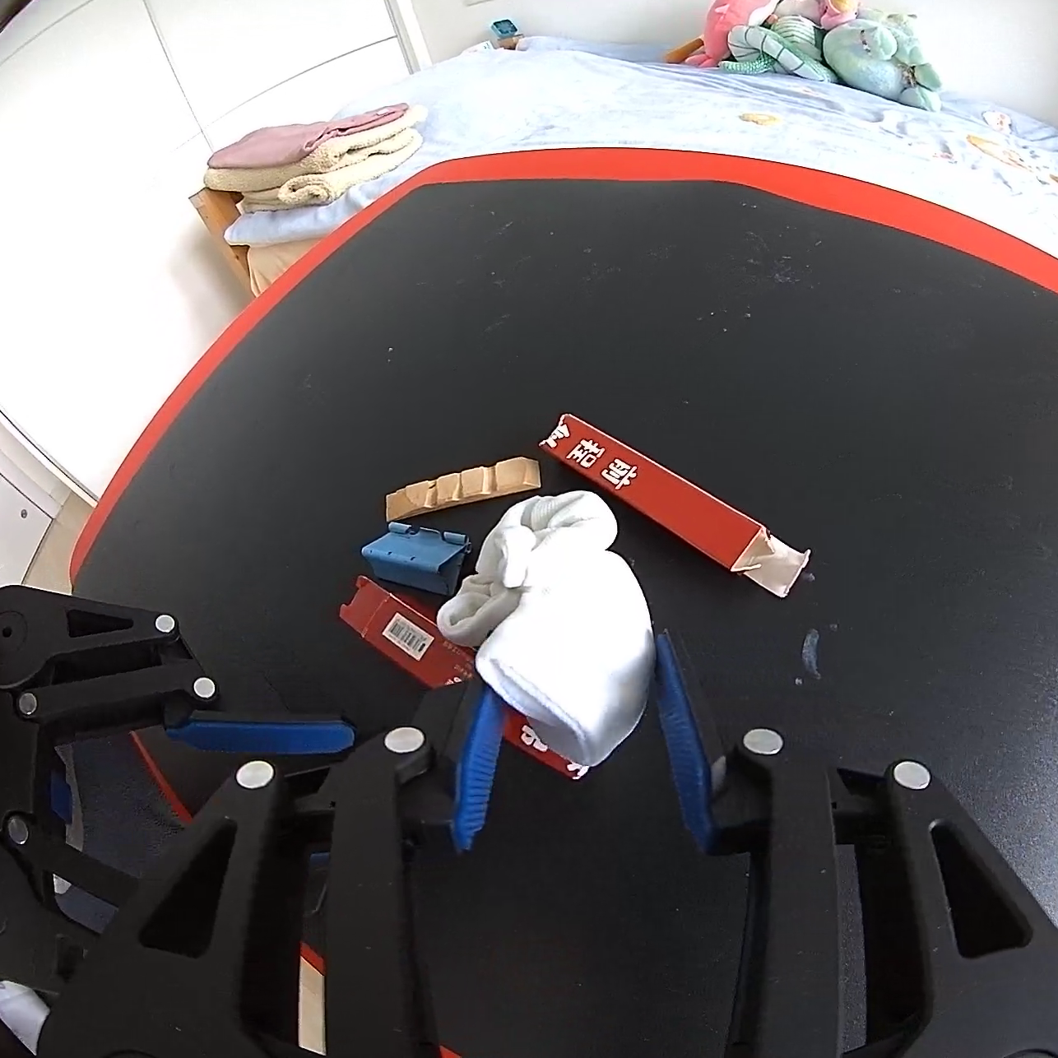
<question>Which object lies further away from the lens, the bed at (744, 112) or the sock?</question>
<answer>The bed</answer>
<question>Width across the sock, please. (Unit: metres)</question>
<answer>0.053m</answer>
